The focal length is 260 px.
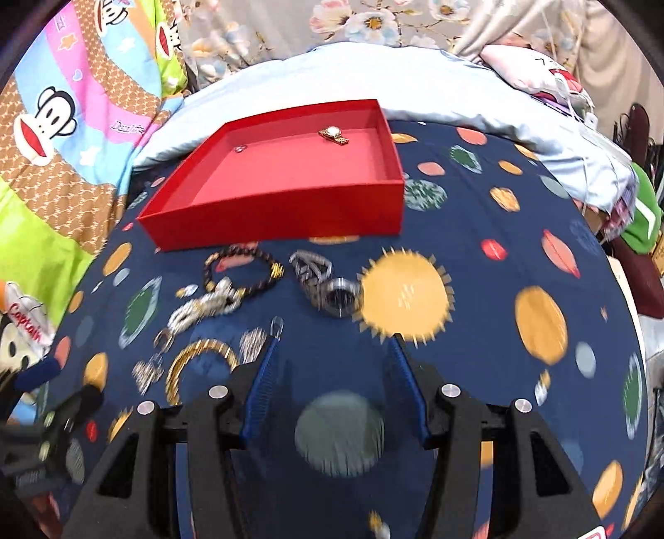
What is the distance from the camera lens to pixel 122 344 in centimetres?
16.9

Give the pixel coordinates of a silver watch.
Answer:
(328, 282)

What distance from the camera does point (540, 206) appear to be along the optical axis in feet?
0.68

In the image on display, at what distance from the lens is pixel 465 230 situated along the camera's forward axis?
19.3 cm

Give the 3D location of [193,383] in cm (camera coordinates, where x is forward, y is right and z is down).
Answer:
(14.7, -9.6, 7.2)

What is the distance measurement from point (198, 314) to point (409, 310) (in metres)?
0.15

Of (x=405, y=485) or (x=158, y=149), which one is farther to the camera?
(x=158, y=149)

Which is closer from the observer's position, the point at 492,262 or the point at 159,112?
the point at 492,262

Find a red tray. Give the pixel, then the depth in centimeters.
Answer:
(274, 216), 18.7 centimeters

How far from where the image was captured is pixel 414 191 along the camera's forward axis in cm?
23.0

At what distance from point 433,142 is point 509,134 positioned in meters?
0.16

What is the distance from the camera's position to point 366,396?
13.3 cm

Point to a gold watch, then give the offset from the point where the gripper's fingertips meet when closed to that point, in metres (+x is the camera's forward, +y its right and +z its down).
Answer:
[333,135], offset (0.180, -0.001, -0.231)

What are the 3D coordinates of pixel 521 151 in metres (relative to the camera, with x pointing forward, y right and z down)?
(0.285, 0.295, -0.201)

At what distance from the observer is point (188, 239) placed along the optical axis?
21.1 cm

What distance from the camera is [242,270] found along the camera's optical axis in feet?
0.65

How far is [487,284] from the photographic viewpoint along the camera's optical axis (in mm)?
161

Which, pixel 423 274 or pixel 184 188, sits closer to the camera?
pixel 423 274

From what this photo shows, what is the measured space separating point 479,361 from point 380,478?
0.293ft

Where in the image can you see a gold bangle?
(199, 361)

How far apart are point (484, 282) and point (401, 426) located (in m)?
0.11
